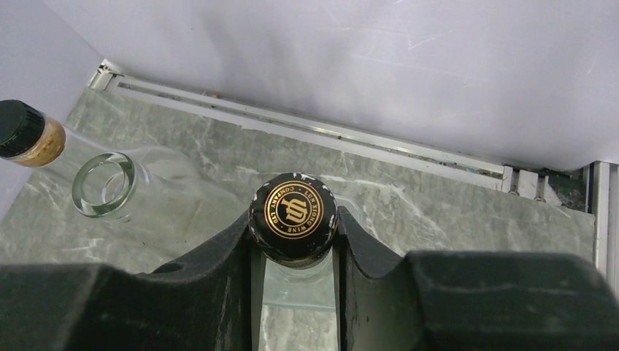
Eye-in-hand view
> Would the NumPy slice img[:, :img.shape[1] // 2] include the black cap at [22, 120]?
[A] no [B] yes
B
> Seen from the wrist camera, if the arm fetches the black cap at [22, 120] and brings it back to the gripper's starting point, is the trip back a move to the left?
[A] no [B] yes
A
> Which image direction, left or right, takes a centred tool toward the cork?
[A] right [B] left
B
